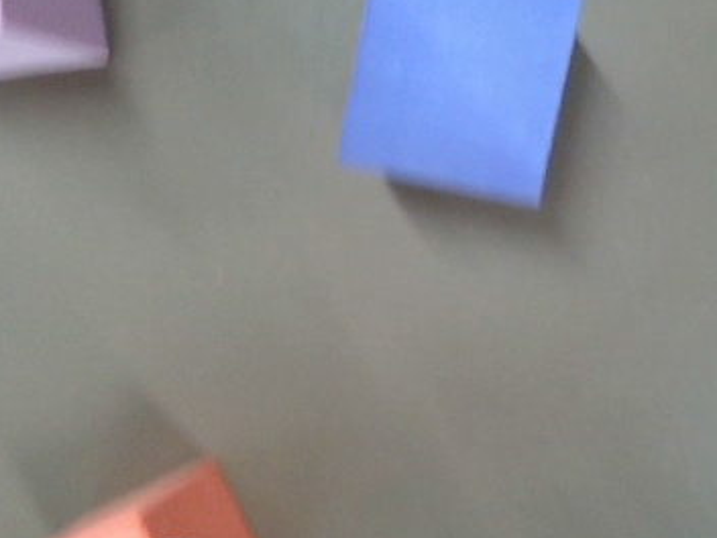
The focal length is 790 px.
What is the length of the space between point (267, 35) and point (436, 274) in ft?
0.35

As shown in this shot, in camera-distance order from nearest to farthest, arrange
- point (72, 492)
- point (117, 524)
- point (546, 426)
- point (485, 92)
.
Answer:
1. point (485, 92)
2. point (117, 524)
3. point (546, 426)
4. point (72, 492)

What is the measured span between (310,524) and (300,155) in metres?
0.14

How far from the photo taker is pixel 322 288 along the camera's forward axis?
300 millimetres

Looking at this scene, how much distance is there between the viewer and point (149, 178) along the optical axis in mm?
311

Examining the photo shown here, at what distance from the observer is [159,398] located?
32.0cm

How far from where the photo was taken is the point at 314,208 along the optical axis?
0.30 meters

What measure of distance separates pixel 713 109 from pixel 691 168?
0.85 inches

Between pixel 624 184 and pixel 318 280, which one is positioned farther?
pixel 318 280

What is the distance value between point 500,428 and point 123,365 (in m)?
0.15

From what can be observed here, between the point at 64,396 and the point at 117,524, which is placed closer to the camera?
the point at 117,524

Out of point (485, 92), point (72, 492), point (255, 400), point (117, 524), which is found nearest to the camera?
point (485, 92)

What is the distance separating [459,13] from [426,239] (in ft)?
0.30

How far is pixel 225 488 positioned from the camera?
313mm

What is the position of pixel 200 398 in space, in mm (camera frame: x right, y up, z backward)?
(-60, -50, -316)

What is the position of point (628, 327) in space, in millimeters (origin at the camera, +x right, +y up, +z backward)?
(97, -21, -274)

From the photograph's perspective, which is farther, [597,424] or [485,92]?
[597,424]

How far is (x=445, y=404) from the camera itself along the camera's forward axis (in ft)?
0.96

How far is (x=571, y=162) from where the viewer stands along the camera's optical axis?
27.4 cm

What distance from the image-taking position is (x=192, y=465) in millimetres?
318

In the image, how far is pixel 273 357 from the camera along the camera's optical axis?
307 mm

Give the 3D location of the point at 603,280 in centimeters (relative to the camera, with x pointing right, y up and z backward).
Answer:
(8.8, -0.4, -27.5)

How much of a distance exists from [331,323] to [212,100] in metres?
0.09
